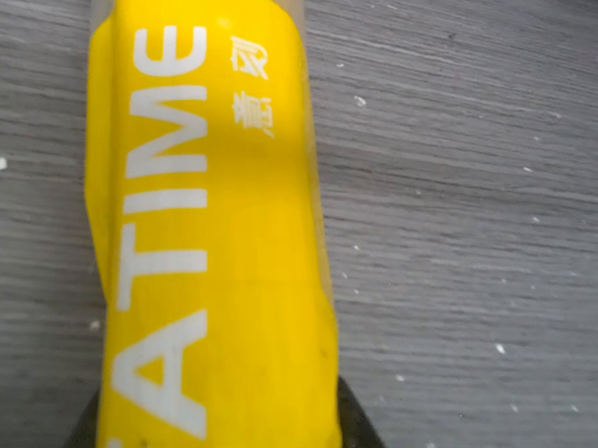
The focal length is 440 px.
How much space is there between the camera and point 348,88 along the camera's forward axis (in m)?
0.159

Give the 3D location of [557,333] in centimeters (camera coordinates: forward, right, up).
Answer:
(15.9, 7.6, -2.9)

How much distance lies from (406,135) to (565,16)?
0.440 feet

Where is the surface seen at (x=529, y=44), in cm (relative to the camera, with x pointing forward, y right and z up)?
(21.2, 10.1, 7.7)

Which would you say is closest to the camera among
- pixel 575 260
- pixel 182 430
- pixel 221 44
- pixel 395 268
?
pixel 182 430

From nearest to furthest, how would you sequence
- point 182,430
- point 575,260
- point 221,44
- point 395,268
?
point 182,430 → point 221,44 → point 395,268 → point 575,260

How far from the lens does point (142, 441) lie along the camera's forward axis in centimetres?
6.6

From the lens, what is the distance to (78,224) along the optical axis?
0.106m

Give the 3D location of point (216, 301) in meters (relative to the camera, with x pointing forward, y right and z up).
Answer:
(0.073, -0.014, -0.011)

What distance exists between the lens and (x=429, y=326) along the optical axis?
0.460 ft

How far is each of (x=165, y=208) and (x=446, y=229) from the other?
104 millimetres

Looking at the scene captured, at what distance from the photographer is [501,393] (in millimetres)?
143

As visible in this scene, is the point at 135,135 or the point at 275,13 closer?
the point at 135,135

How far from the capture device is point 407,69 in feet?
0.573

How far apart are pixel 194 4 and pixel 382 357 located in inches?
3.85

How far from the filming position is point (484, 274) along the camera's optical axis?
0.155 meters

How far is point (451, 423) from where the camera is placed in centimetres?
13.3

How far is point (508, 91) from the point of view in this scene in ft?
0.635

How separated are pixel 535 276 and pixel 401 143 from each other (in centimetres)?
5.7

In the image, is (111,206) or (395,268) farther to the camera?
(395,268)

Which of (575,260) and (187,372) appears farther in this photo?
(575,260)

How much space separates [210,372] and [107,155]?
0.160ft

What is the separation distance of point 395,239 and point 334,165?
2.8 cm
